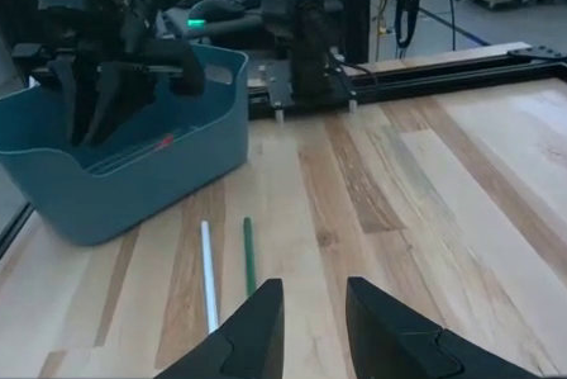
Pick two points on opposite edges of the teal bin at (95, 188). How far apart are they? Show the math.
Actual size ≈ 24.1 cm
Opposite edges: (12, 179), (247, 118)
Size in the image = √((247 - 12)² + (179 - 118)²) = 243 px
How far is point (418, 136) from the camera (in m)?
0.52
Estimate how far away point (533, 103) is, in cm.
55.6
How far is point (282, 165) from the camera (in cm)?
50.1
